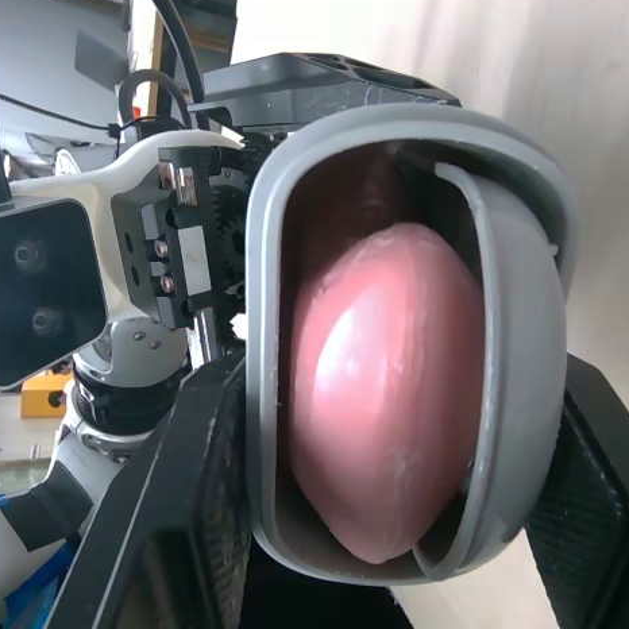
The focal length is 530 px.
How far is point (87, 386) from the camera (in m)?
0.282
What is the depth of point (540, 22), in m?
0.178
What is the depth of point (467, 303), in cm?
6.1
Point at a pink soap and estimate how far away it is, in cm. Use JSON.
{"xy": [390, 388], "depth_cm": 5.8}
